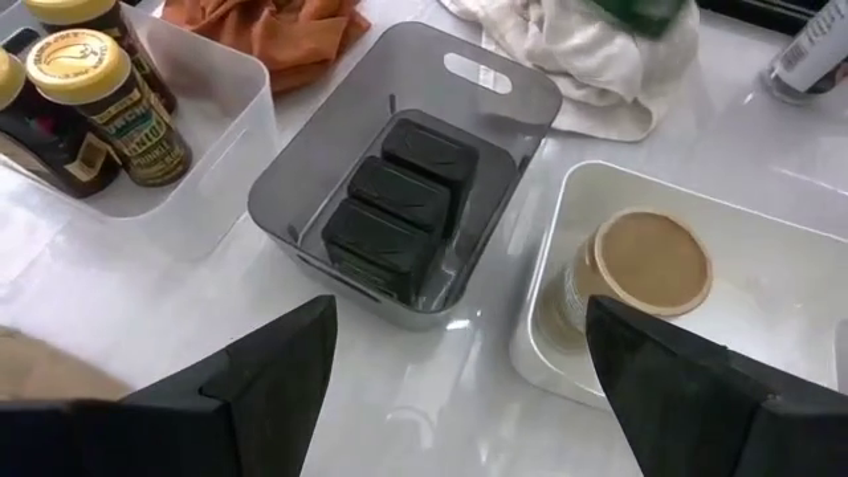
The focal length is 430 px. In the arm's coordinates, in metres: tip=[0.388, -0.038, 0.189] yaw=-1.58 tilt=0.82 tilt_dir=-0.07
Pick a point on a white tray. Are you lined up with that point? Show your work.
White tray: pixel (773, 310)
Going straight down, the gripper lands at: (427, 405)
Gap right in the picture ≈ 0.262 m
Gap up in the picture ≈ 0.067 m
Picture right, in the arm's axes = (cos(yaw), sin(yaw)) = (cos(-1.58), sin(-1.58)) = (-0.009, -1.000)
Picture up, in the arm's axes = (-sin(yaw), cos(yaw)) = (1.000, -0.009)
Move = gap right × picture right + gap up × picture up = 0.262 × (-0.009, -1.000) + 0.067 × (1.000, -0.009) = (0.065, -0.263) m
Target = tip + move = (0.388, -0.038) + (0.065, -0.263) = (0.453, -0.301) m
Length of the move = √(0.065² + (-0.263)²) = 0.271 m
Lined up (within 0.02 m)? 0.271 ≥ 0.02, so no
